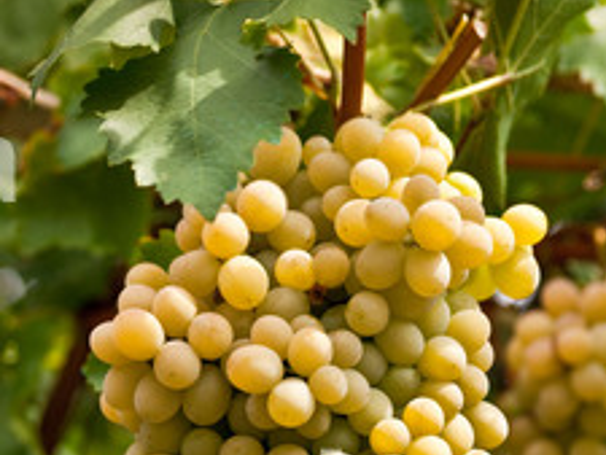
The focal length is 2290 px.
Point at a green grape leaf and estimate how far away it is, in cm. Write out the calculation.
Location: (195, 106)
Opposite edges: (114, 162), (281, 49)
Size in the image = sqrt((281 - 114)**2 + (162 - 49)**2) = 202 px
Physical size ~ 6.9 cm
Distance from the camera = focal length * physical size / size in the image = 2290 * 6.9 / 202 = 78.2 cm
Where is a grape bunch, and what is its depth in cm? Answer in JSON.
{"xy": [324, 448], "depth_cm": 75.3}
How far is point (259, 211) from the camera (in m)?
0.760
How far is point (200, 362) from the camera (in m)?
0.749
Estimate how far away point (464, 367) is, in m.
0.777
